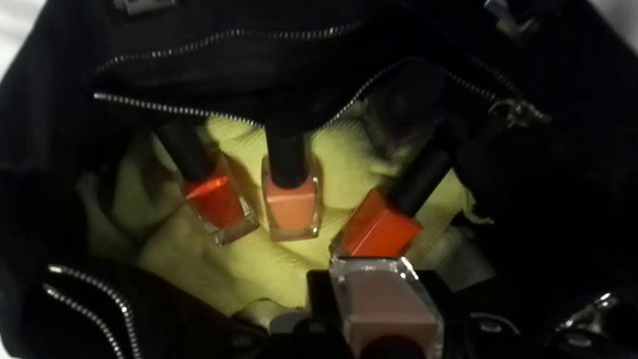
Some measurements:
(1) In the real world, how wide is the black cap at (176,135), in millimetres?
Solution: around 16 mm
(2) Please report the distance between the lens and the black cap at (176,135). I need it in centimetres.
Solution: around 23.2 cm
